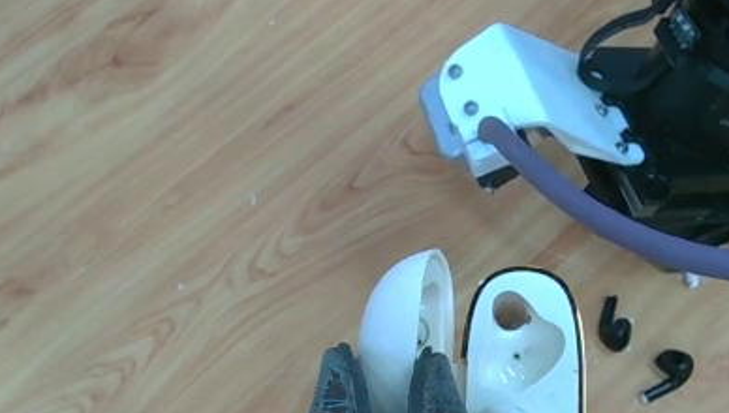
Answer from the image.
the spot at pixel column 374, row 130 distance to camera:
49 cm
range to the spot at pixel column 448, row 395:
12 cm
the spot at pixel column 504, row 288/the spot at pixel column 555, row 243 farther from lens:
the spot at pixel column 555, row 243
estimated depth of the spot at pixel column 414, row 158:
47 cm
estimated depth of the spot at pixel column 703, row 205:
34 cm
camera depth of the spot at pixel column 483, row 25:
51 cm
